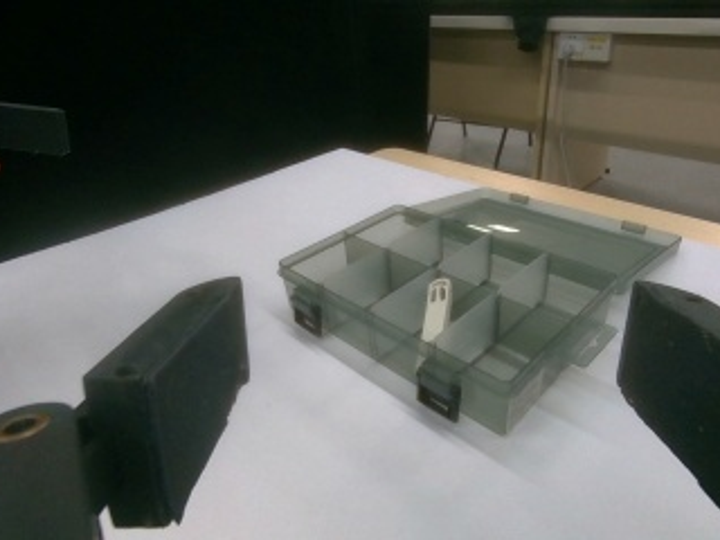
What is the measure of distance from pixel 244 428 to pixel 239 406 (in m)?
0.02

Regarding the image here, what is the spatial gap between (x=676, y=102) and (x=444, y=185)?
1.21 m

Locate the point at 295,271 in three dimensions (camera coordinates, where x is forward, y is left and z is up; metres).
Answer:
(0.368, 0.047, -0.001)

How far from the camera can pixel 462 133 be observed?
2.79 metres

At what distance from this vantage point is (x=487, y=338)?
30.5cm

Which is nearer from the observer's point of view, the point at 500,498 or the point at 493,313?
the point at 500,498

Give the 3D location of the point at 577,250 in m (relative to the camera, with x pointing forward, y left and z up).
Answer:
(0.404, -0.184, 0.016)

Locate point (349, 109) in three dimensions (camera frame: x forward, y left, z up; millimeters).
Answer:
(871, 17, 286)

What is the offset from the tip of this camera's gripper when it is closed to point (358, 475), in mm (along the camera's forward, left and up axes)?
(133, 16, -97)

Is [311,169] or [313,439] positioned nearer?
[313,439]

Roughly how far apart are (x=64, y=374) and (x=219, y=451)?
143 mm

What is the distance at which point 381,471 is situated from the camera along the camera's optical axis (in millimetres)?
245

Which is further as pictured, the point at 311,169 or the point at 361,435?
the point at 311,169

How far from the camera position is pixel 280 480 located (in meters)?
0.25

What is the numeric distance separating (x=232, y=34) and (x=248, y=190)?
242 millimetres

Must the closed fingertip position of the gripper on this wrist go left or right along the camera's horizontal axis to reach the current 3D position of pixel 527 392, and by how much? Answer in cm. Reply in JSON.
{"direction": "right", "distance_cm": 7.1}

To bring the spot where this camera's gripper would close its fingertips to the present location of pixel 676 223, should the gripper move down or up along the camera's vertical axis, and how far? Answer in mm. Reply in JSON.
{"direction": "up", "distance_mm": 53}

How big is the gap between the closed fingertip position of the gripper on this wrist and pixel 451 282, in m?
0.21

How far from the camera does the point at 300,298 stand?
336mm

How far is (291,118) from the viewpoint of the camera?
0.78 meters

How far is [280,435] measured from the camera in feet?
0.90

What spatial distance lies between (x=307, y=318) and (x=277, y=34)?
1.801ft

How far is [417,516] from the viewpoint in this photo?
0.22 metres

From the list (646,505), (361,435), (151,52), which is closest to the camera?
(646,505)

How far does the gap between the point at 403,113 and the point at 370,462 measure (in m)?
1.12

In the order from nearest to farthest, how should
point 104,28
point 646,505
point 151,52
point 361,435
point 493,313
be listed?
point 646,505, point 361,435, point 493,313, point 104,28, point 151,52

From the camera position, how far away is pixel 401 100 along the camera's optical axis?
1221 millimetres
